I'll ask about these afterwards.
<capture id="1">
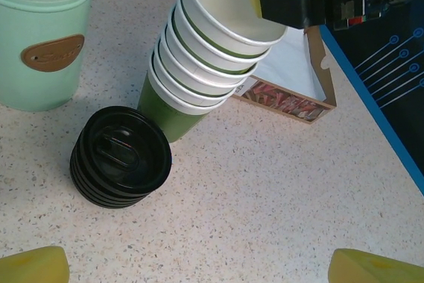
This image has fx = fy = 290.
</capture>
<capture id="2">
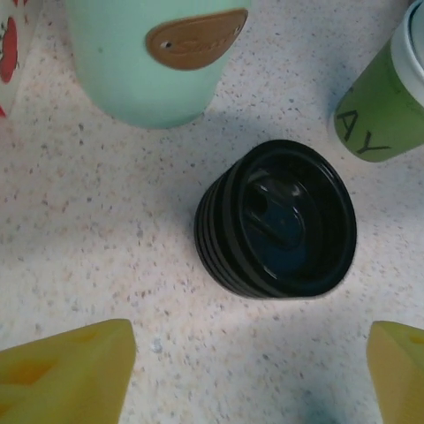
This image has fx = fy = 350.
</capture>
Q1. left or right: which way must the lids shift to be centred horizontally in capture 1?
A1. right

